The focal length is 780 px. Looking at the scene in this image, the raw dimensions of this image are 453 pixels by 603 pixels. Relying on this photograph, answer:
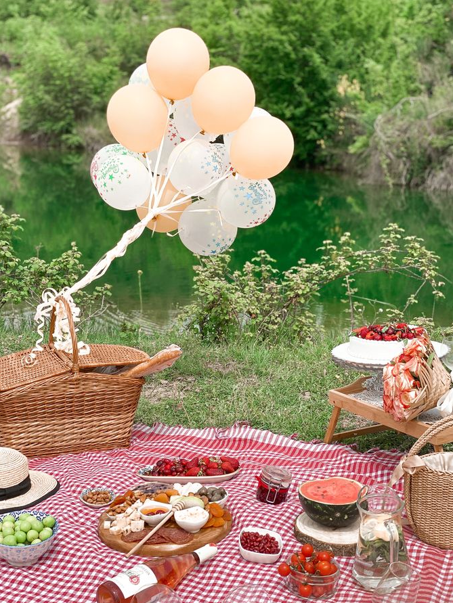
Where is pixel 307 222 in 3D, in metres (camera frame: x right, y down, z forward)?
(1.54, -1.50, 14.84)

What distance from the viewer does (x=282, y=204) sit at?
667 inches

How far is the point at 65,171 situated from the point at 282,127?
1850 centimetres

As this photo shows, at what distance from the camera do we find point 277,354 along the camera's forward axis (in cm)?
569

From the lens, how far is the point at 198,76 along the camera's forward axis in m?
4.30

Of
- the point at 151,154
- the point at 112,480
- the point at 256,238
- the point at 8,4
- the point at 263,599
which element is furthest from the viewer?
the point at 8,4

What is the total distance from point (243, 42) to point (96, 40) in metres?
9.26

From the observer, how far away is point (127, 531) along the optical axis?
322cm

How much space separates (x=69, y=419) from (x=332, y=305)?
5.17 meters

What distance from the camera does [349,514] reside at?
320 cm

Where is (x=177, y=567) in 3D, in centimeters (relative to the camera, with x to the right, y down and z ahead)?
(-19, 103, 301)

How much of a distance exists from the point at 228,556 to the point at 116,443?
1325 mm

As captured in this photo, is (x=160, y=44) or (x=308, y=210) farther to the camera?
(x=308, y=210)

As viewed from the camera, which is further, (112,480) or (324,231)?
(324,231)

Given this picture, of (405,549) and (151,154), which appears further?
(151,154)

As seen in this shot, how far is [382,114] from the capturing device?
19916 millimetres

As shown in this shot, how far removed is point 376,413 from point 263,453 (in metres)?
0.74

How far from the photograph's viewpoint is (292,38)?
24925 mm

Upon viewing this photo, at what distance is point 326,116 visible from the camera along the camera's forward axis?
2369cm

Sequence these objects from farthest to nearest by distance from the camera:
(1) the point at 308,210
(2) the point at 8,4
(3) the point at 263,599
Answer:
1. (2) the point at 8,4
2. (1) the point at 308,210
3. (3) the point at 263,599

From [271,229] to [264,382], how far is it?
9.16m

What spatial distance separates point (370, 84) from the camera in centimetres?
2460

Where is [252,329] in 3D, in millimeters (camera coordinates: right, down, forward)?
(224, 248, 6826)
